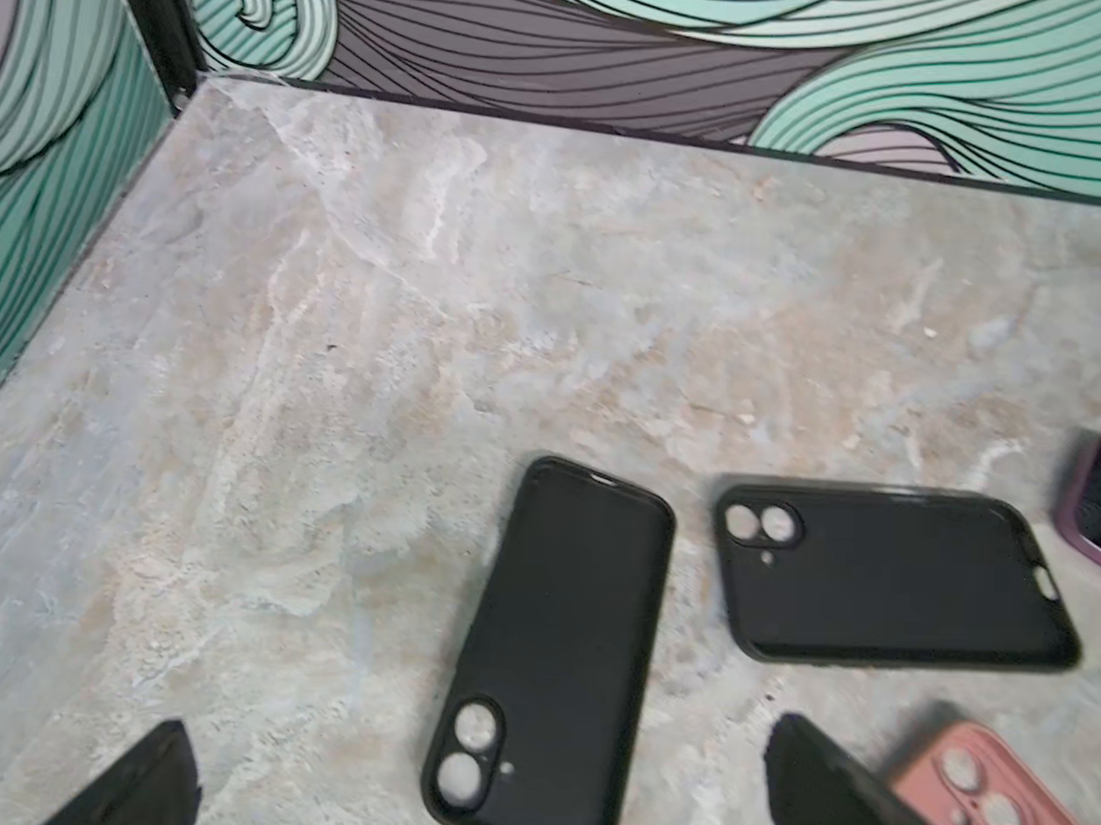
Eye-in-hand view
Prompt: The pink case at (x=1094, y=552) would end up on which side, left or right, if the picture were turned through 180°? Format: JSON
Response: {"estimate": "left"}

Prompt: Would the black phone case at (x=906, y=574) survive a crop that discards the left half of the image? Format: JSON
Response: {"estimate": "yes"}

